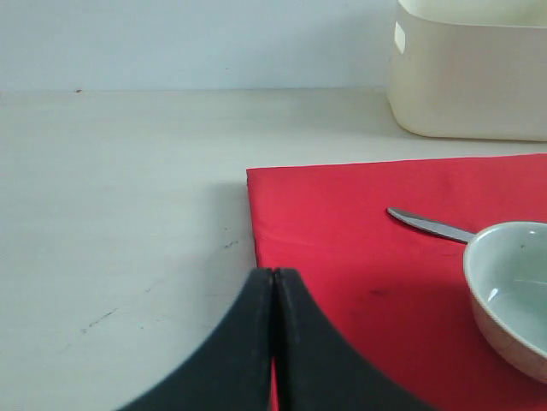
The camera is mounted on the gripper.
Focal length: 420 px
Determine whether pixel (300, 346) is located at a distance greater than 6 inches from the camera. No
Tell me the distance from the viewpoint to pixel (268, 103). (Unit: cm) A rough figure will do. Depth: 62 centimeters.
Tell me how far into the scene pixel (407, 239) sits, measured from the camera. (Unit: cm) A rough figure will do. 36 centimeters.
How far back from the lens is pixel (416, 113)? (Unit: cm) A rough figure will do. Looks like 52 centimeters.
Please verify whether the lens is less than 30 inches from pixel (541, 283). Yes
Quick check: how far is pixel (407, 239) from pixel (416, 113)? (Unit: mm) It's about 224 millimeters.
